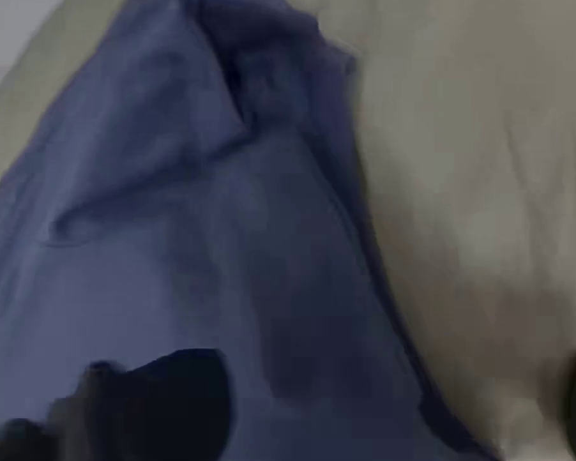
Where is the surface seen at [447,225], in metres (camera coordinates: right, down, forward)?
(0.051, -0.001, 0.108)

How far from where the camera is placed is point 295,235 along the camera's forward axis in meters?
0.157

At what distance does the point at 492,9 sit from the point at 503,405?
0.153 meters

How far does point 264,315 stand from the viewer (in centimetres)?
15.7

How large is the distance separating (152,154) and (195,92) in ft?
0.160

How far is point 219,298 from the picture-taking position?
175 mm

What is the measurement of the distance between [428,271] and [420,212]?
0.020 m

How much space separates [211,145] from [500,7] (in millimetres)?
164

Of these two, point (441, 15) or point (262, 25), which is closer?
point (441, 15)

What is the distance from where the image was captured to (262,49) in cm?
19.8

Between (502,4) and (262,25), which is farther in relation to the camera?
(262,25)

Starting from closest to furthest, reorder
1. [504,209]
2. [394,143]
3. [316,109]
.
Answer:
[504,209]
[394,143]
[316,109]

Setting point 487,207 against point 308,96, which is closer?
point 487,207

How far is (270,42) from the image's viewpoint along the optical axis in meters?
0.195

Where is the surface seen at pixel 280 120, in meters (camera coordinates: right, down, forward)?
(-0.005, -0.054, 0.177)

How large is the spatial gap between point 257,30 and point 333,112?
3.84 inches

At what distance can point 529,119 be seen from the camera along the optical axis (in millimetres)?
100

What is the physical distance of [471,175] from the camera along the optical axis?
0.107 meters

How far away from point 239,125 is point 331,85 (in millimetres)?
63

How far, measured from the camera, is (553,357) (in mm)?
82

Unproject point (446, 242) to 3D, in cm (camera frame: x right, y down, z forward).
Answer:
(5.0, 0.4, 10.7)

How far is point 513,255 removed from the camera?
0.095 m

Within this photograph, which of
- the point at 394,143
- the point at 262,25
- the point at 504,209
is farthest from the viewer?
the point at 262,25
